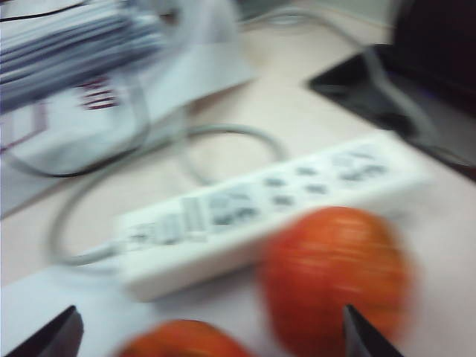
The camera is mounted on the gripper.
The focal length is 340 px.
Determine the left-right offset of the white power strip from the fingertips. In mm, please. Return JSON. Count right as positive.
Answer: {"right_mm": 19}
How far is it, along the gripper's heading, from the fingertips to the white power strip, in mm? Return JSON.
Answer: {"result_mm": 110}
